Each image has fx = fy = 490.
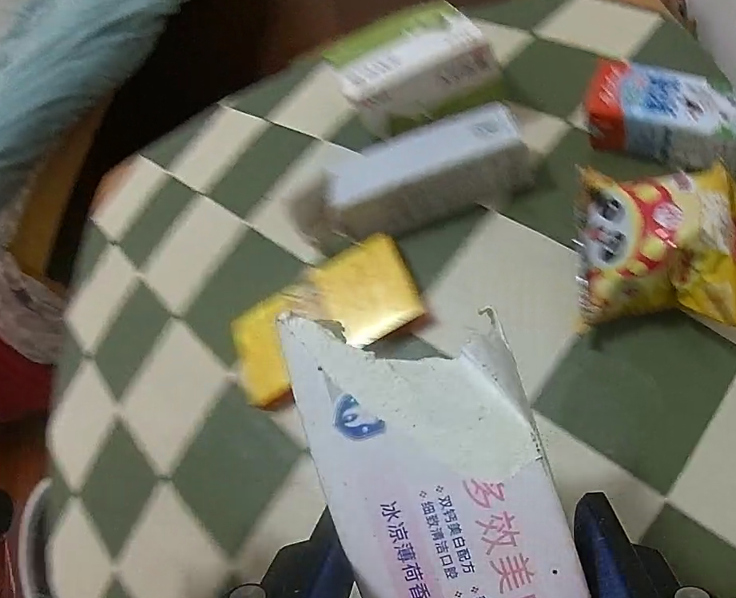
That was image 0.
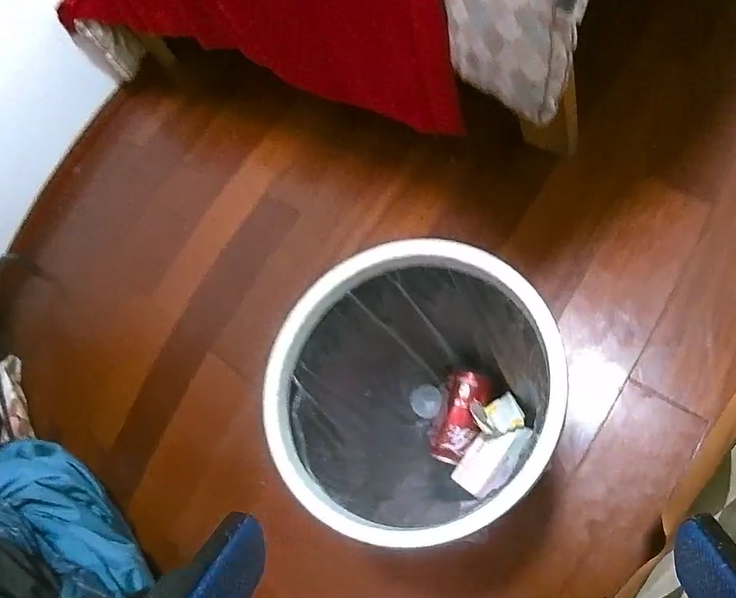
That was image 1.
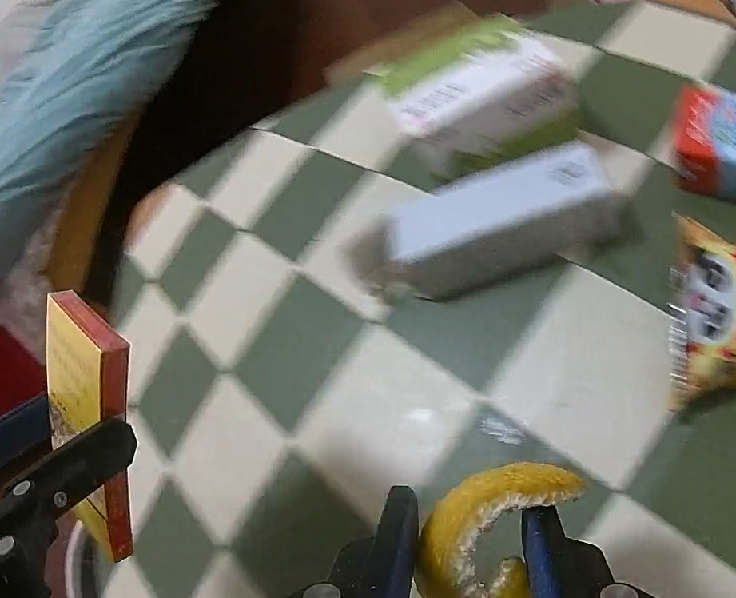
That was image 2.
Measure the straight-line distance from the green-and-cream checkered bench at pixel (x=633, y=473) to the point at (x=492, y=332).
3.5 in

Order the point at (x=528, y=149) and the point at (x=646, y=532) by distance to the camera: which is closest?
the point at (x=646, y=532)

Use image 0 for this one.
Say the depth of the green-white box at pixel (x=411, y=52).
9.9 in

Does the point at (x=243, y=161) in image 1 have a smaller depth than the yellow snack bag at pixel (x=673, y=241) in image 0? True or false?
false

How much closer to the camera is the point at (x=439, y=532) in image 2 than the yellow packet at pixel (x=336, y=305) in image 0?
5.8 in

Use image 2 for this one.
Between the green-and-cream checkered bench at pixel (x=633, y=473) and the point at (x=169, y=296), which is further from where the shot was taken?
the point at (x=169, y=296)

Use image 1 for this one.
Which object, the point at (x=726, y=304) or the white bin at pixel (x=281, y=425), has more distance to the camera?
the point at (x=726, y=304)

